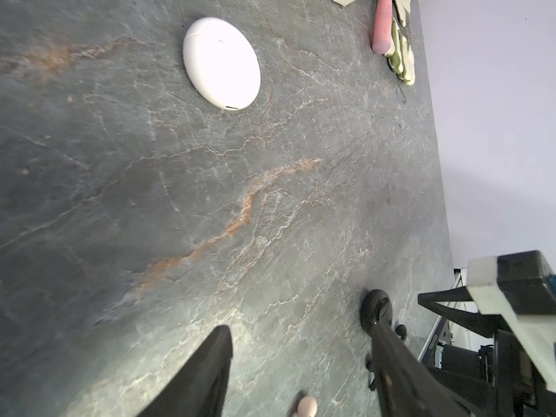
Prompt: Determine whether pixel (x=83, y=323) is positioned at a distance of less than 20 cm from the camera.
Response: yep

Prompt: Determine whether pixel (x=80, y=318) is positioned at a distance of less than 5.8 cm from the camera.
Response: nope

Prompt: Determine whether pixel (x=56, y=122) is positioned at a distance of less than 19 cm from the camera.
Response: yep

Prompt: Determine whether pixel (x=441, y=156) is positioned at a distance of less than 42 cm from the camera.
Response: nope

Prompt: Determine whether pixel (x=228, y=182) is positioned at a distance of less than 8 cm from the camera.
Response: nope

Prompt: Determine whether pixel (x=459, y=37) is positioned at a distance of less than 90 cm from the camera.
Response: yep

